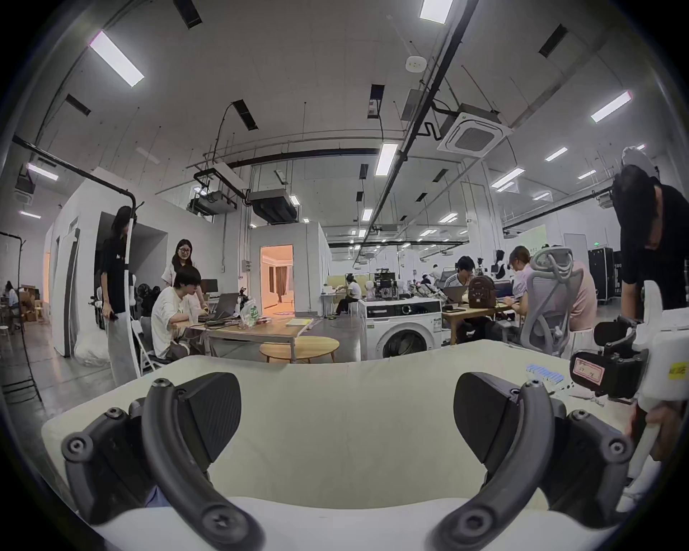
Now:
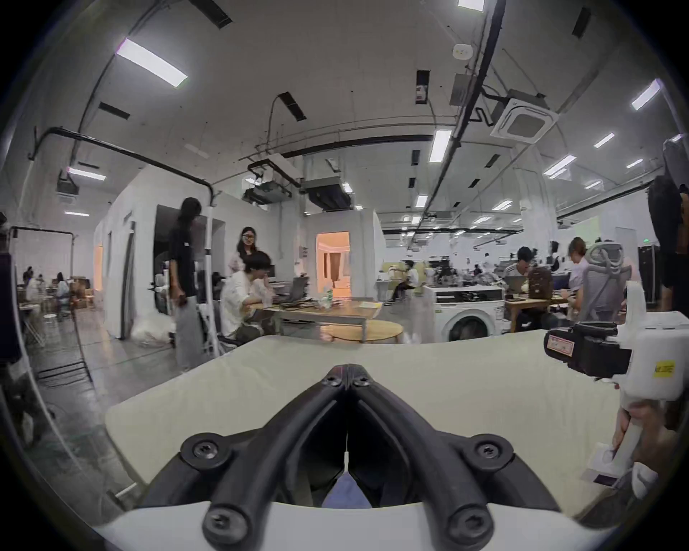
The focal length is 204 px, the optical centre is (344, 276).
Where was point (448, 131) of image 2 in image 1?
[395, 145]
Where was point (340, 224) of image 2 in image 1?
[285, 237]
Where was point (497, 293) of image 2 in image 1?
[435, 305]
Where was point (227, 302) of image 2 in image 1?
[157, 320]
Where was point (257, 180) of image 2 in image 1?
[203, 189]
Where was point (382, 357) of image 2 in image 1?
[297, 379]
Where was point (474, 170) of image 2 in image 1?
[422, 184]
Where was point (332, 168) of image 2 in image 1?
[280, 180]
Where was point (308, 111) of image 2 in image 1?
[260, 121]
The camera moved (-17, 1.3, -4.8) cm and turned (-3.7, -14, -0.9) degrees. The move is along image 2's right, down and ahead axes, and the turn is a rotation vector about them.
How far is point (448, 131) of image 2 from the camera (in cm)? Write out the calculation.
In image 1: (395, 145)
Lens distortion: too large to triangulate
Depth by eye ≈ 267.7 cm
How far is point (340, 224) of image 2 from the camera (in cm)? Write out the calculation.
In image 1: (285, 237)
Lens distortion: small
Without the rotation = (285, 237) rotated by (3.7, 14, 0.9) degrees = (337, 224)
Parallax in x = 337 − 340 = -3 px, too small to triangulate
Depth by eye ≈ 652.3 cm
